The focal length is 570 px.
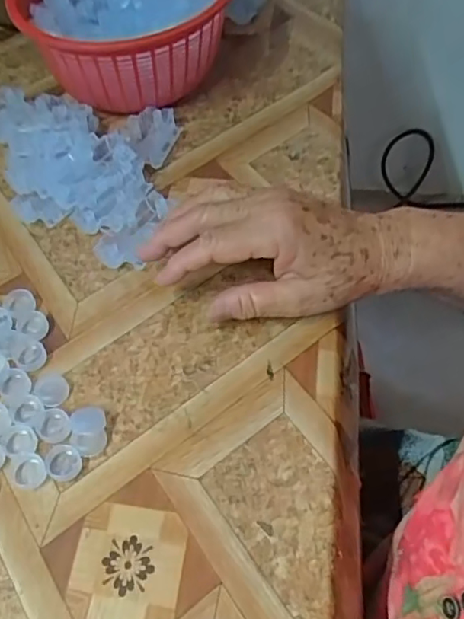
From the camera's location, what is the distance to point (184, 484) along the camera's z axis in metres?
0.31

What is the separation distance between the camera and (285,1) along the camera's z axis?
632 millimetres

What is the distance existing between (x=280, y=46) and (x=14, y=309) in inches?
14.39

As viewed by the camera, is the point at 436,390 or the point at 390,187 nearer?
the point at 436,390

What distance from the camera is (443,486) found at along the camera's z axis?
1.099ft

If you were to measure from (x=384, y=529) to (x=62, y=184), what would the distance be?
351 millimetres

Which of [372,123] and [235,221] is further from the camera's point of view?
[372,123]

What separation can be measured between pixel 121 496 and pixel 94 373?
0.09m

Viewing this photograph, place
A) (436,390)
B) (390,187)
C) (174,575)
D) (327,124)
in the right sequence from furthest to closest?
(390,187) > (436,390) > (327,124) > (174,575)

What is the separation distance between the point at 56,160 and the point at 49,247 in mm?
75

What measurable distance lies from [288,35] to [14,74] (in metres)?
0.28

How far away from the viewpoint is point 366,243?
354 millimetres

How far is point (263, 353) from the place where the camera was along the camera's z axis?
0.36 m

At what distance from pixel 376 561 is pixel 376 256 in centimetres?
21.8

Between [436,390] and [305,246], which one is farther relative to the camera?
[436,390]

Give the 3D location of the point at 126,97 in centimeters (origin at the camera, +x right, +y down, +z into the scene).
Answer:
(-9.3, -18.4, 51.5)

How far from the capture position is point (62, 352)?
0.37 meters

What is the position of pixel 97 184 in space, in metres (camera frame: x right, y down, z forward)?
(-0.103, -0.095, 0.442)

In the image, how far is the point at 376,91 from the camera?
126.4 cm

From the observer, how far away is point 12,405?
0.34 meters

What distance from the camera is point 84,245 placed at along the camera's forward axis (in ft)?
1.41

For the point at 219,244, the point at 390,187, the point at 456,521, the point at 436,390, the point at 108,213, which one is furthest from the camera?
the point at 390,187

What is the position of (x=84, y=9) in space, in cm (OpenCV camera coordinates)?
(-14.2, -28.6, 57.1)
